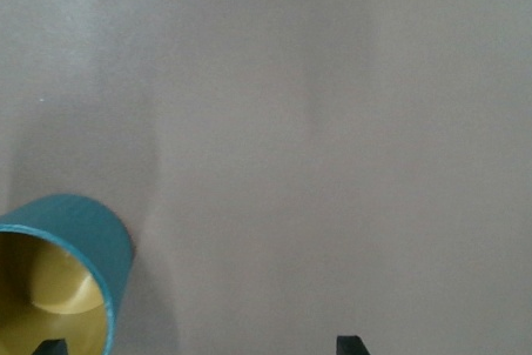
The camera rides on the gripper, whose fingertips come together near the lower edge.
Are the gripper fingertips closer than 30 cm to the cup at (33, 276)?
yes
